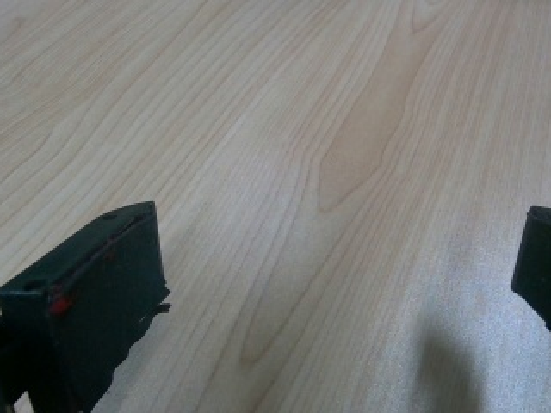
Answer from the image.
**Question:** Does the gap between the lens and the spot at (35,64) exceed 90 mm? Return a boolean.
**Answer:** True

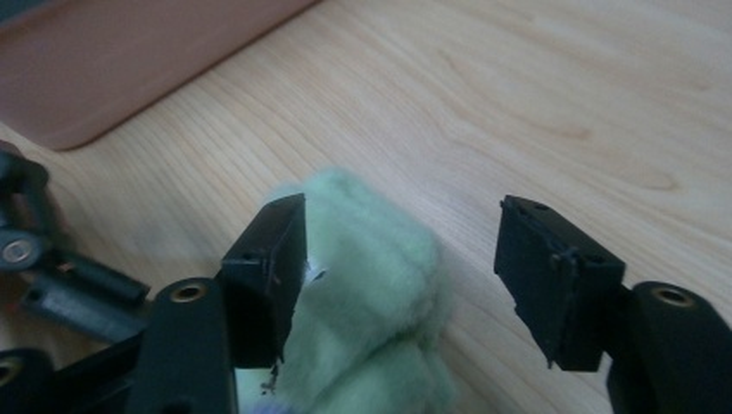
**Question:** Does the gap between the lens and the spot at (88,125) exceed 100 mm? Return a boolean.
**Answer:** True

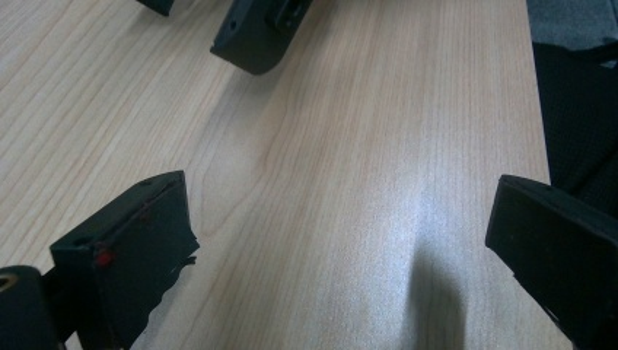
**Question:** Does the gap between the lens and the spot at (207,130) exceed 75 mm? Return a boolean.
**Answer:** True

